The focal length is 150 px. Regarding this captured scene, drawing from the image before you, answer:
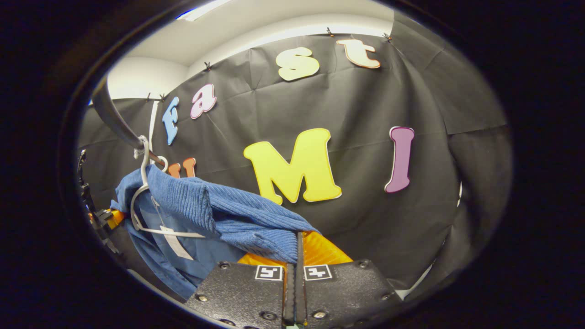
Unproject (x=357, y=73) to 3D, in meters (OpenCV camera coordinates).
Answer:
(0.282, -0.476, 0.474)

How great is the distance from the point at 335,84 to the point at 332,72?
0.089 metres

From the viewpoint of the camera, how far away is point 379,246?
1.731ft

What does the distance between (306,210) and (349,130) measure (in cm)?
39.0

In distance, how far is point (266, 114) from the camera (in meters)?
0.579

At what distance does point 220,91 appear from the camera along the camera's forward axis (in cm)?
61.9

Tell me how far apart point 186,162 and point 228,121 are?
36.8 centimetres

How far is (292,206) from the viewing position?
56.2 centimetres

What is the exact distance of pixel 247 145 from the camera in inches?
23.37

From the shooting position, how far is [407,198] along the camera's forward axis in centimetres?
48.4

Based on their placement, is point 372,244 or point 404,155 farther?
point 372,244

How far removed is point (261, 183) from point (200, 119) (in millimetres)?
542

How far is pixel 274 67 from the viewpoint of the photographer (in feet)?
1.847

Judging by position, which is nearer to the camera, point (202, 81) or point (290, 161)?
point (290, 161)

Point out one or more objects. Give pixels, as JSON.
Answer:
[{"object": "hanger", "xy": [145, 186]}]

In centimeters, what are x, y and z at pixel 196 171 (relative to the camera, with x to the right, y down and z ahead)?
(-52.5, 1.8, 66.2)

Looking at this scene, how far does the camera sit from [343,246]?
54.8cm
